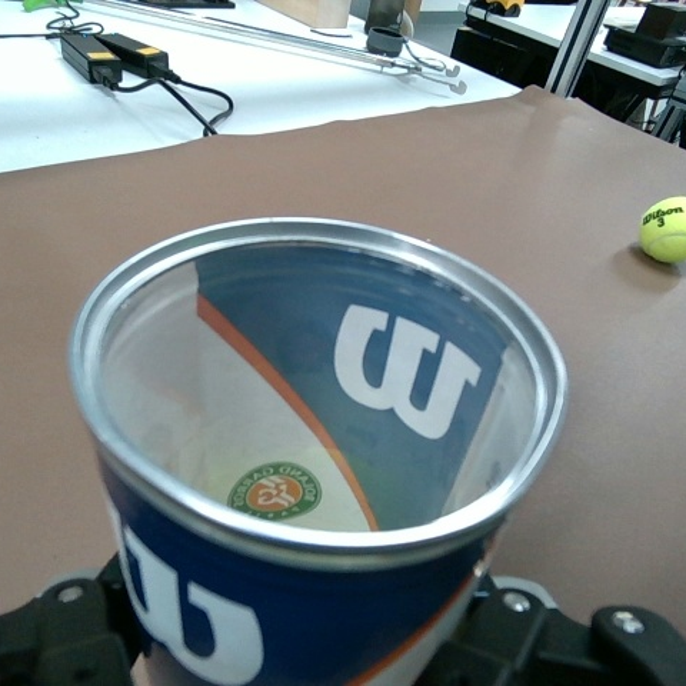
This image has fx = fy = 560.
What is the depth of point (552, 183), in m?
0.697
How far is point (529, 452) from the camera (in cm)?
9.9
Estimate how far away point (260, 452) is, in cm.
16.8
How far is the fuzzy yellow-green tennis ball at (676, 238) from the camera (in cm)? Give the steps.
Actual size: about 6.7 cm
Endpoints: (676, 197), (676, 262)
Size in pixels = 262 - 197 = 65 px
Depth = focal length * actual size / size in pixels = 560 * 6.7 / 65 = 57.7 cm
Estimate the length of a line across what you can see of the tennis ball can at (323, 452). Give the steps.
Actual size: about 7.6 cm
Endpoints: (97, 452), (549, 452)
Size in pixels = 549 - 97 = 452 px
